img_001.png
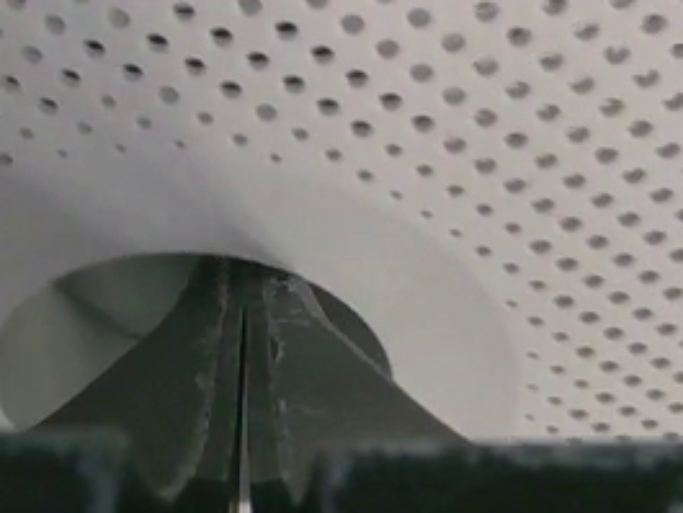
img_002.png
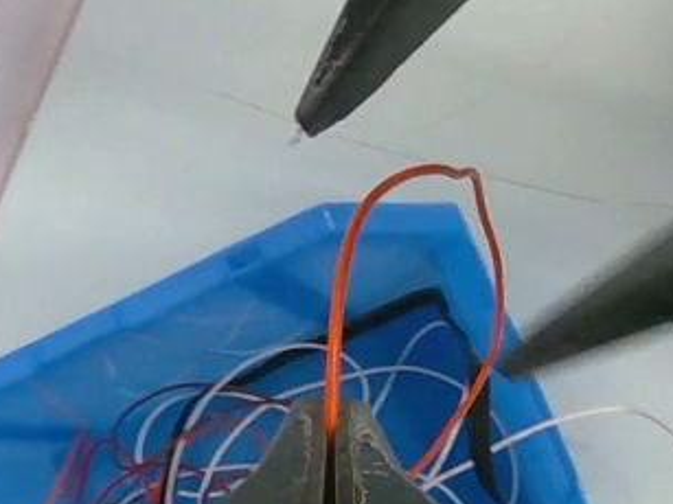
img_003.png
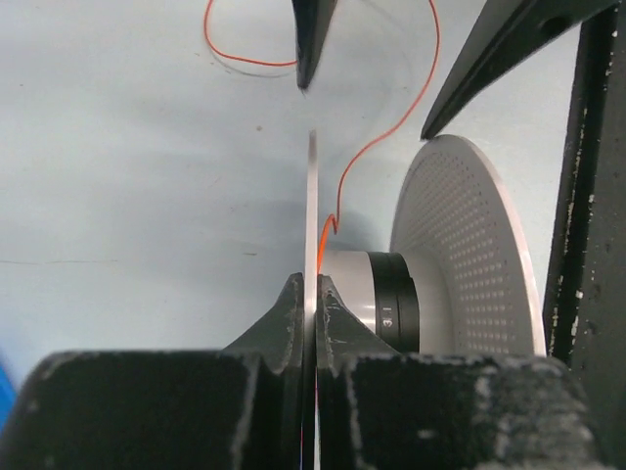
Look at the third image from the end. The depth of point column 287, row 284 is 124 mm.
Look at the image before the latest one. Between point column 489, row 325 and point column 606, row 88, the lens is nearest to point column 489, row 325.
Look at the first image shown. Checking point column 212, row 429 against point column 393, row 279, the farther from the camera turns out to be point column 393, row 279.
